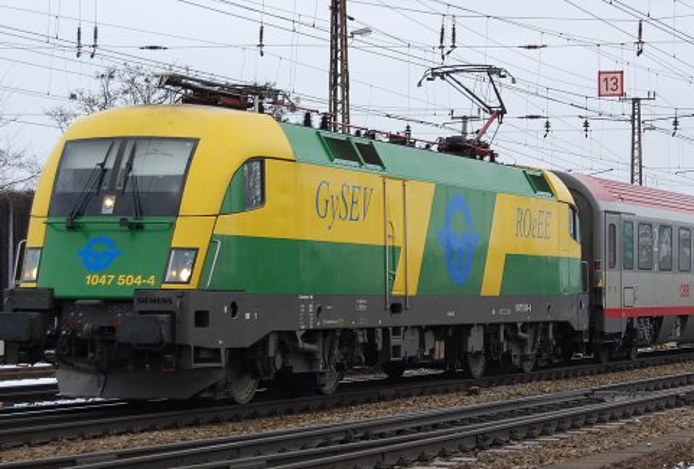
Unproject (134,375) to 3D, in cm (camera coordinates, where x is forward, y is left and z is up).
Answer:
(1603, 256, -171)

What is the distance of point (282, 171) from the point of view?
16.5 m

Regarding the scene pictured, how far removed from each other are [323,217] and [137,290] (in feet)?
10.4

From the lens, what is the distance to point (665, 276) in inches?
1144

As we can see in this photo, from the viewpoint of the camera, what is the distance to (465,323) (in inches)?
843

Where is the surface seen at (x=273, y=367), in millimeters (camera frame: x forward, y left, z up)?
(17069, 952, -1724)

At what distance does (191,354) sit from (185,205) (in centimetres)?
174

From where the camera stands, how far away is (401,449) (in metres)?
12.9

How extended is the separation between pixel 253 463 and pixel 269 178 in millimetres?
5290

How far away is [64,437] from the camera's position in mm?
14241

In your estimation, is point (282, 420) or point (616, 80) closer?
point (282, 420)

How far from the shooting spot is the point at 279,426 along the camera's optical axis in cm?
1539

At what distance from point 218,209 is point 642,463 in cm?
585

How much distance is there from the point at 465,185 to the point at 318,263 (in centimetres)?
480

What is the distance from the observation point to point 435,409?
17762 millimetres

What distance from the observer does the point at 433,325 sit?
67.9 feet

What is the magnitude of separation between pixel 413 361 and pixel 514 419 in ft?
18.0

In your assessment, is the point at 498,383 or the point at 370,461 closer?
the point at 370,461

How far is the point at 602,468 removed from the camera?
1221 cm

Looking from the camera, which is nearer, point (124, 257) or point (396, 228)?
point (124, 257)

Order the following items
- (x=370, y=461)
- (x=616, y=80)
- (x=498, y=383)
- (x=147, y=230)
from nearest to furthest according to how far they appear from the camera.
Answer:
1. (x=370, y=461)
2. (x=147, y=230)
3. (x=498, y=383)
4. (x=616, y=80)

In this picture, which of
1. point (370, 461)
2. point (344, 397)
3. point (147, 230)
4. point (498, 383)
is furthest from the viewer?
point (498, 383)

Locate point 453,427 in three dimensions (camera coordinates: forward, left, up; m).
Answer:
(15.23, -1.25, -2.26)
